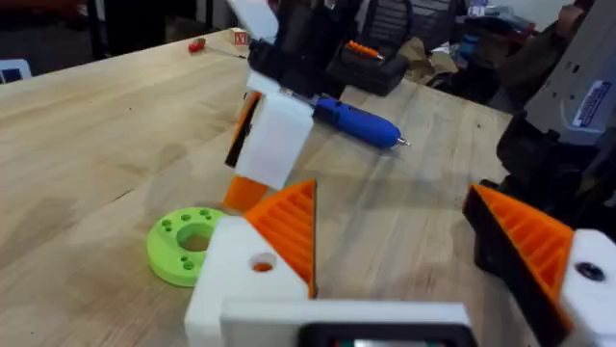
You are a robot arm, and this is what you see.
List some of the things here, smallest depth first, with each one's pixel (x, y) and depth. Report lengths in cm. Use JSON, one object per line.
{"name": "green plastic ring", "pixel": [173, 263], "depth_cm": 30.5}
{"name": "blue electric screwdriver", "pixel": [373, 129], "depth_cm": 56.7}

